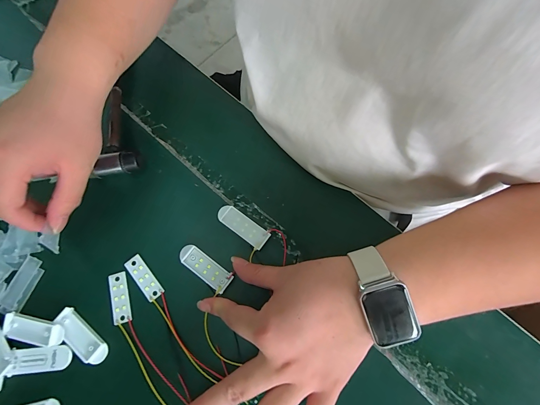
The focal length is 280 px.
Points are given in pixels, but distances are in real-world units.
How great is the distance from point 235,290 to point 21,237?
0.224 m

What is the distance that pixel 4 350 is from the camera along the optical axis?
25.5cm

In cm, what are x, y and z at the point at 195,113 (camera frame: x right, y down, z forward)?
(-8.8, -10.5, 33.6)

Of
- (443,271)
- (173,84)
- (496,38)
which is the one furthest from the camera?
(173,84)

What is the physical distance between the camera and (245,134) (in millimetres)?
315

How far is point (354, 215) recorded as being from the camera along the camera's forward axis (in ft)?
0.933

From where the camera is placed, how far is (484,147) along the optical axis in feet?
0.560

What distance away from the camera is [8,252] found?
281mm

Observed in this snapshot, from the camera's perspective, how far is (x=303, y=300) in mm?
201

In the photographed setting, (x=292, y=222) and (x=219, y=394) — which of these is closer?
(x=219, y=394)

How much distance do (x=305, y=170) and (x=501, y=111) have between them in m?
0.173

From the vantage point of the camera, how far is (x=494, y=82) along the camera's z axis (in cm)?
14.1

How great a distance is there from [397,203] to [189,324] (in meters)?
0.239

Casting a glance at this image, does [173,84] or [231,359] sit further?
[173,84]

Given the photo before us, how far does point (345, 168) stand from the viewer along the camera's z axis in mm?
269

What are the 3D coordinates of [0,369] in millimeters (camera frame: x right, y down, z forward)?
(-233, 144, 246)

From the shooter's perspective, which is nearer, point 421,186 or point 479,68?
point 479,68

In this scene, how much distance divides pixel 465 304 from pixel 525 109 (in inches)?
5.01

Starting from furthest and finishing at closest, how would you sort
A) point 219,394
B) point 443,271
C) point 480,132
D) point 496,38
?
point 219,394
point 443,271
point 480,132
point 496,38

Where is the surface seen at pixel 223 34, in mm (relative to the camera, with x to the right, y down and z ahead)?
(-217, -792, 1334)

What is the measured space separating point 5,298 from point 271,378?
26.3 cm

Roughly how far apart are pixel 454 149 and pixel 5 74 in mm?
497

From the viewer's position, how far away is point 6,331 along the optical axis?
26.0 centimetres
